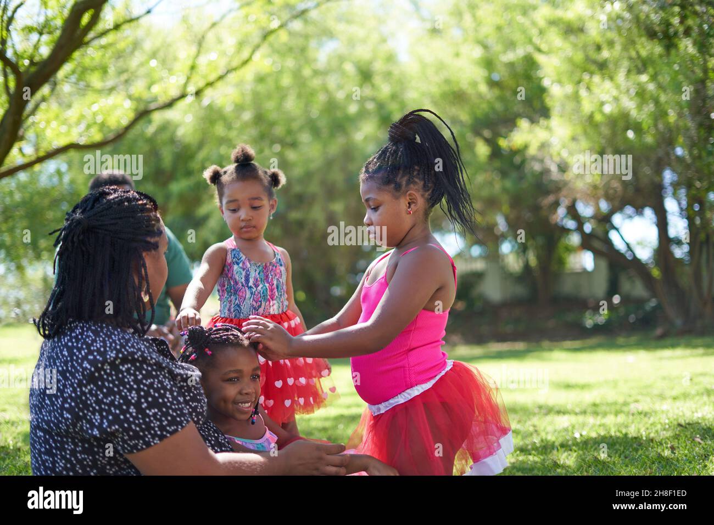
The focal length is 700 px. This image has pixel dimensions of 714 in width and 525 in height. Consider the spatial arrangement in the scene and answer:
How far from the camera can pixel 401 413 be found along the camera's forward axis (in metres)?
3.12

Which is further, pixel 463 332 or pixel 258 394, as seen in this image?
pixel 463 332

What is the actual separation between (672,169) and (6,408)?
1100cm

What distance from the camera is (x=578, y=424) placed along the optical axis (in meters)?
5.54

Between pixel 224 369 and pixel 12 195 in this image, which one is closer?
pixel 224 369

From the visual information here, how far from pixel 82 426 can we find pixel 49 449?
8.7 inches

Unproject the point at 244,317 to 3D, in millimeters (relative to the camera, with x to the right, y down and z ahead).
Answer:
(-667, 326, 4156)

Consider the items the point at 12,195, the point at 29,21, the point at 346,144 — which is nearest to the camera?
the point at 29,21

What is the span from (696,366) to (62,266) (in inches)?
341

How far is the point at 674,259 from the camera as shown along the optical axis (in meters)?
16.4

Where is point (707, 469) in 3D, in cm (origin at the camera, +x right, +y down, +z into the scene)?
(185, 110, 369)

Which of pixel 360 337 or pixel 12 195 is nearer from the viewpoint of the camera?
pixel 360 337

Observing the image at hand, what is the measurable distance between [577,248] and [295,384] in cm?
2183

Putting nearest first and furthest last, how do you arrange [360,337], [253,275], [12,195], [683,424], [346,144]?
[360,337]
[253,275]
[683,424]
[12,195]
[346,144]

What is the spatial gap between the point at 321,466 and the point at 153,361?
0.75 meters

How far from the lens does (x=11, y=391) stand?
827 centimetres

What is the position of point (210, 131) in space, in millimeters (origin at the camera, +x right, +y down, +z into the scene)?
(-4197, -3764, 20062)

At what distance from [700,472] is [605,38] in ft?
32.5

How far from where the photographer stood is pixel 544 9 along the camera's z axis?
44.9ft

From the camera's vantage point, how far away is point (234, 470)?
7.65 ft

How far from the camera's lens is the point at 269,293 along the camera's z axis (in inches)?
168

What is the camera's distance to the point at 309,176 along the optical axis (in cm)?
1900

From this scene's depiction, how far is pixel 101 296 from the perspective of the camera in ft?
7.68
